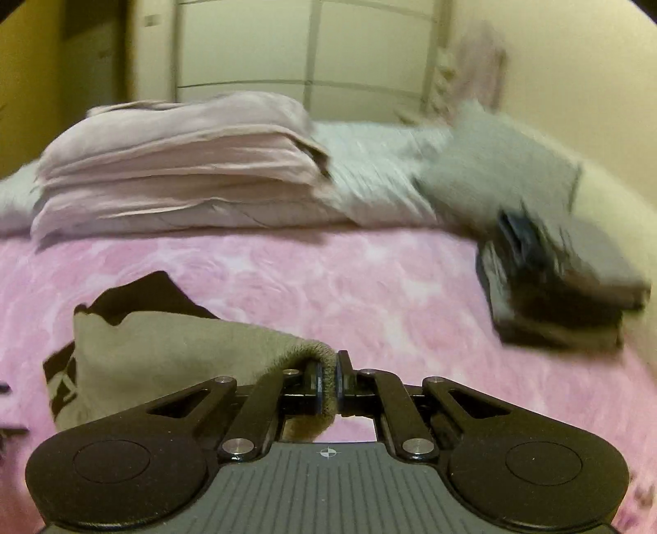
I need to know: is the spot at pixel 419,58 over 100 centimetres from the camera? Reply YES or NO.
YES
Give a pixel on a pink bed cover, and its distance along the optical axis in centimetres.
370,283, 48.0 centimetres
